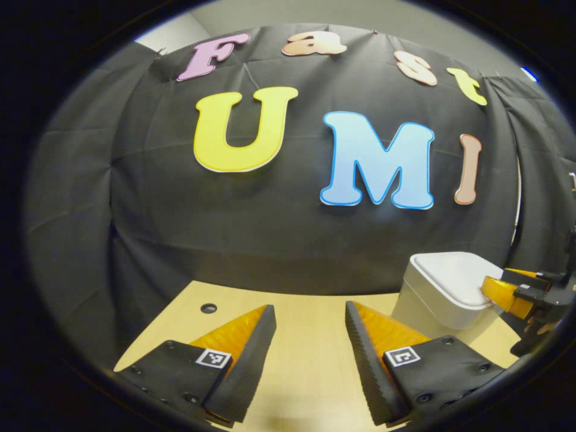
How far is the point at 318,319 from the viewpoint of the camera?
506 millimetres

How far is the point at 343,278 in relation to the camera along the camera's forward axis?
1.949ft

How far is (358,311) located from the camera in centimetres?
12.2

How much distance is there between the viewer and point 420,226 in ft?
1.577

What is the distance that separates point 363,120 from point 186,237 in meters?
0.708

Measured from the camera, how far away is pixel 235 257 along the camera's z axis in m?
0.605

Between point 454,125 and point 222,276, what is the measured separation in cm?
98.6

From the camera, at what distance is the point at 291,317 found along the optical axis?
1.713ft

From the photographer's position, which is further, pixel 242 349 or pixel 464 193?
pixel 464 193

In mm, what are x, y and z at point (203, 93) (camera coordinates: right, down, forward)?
(-308, -478, 486)

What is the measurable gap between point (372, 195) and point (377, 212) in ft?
0.216

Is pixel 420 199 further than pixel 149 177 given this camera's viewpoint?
No

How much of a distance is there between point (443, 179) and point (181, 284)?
40.90 inches

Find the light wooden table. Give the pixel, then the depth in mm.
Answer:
(296, 360), 347 mm

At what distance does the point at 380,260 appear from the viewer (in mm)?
560

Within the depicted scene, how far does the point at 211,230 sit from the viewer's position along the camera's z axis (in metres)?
0.587

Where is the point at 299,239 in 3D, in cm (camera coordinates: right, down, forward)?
(3.5, 7.9, 57.1)

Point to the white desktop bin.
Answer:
(435, 300)
